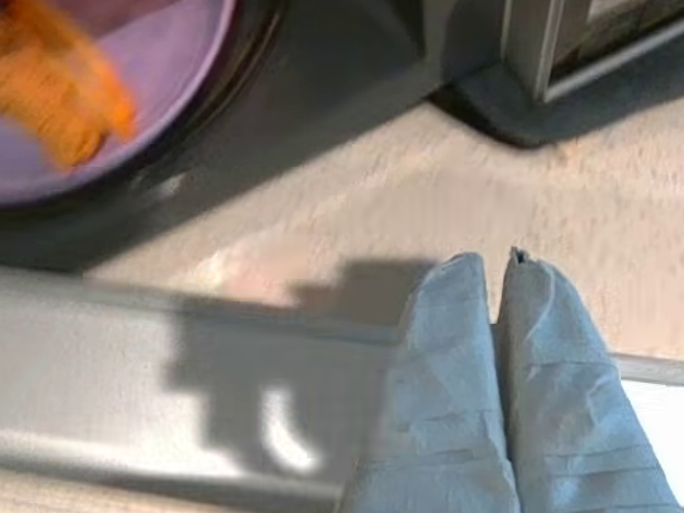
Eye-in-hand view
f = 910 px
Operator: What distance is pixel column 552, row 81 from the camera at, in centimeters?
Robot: 43.6 cm
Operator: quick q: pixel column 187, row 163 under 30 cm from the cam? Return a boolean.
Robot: False
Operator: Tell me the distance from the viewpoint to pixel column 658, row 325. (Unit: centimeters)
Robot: 43.0 cm
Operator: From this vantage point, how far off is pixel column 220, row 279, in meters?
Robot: 0.463 m
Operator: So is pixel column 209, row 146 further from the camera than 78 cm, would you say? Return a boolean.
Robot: False
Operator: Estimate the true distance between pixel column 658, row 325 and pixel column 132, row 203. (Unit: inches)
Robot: 10.4 in
